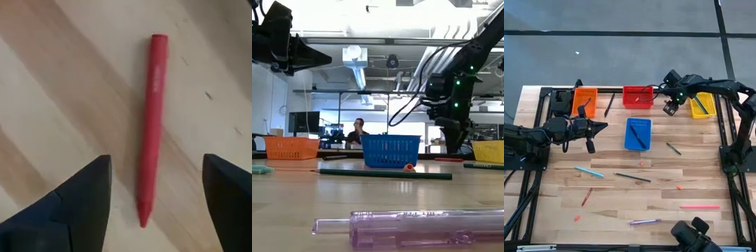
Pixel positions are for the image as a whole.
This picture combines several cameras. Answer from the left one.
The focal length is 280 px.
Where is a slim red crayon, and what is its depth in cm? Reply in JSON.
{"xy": [149, 126], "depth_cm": 12.5}
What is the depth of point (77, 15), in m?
0.117
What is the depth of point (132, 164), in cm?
12.9
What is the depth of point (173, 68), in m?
0.124
